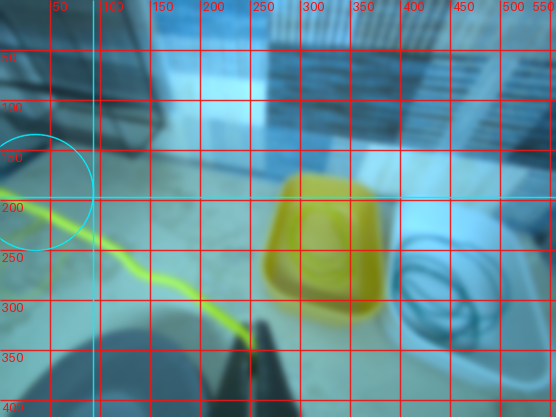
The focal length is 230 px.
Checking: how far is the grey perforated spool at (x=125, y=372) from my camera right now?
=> 228 mm
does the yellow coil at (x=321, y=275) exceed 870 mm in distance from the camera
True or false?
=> False
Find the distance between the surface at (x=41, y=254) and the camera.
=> 376 mm
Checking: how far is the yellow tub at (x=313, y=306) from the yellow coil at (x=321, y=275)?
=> 99 mm
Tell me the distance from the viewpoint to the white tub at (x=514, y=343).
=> 315 mm
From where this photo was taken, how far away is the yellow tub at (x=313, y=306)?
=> 293 mm
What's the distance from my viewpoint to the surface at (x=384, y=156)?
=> 488 mm
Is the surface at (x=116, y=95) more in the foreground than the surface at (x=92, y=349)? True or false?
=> False
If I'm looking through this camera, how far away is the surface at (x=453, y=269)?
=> 411 mm
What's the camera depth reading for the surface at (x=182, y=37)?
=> 417 mm
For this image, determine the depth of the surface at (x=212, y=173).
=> 547 mm
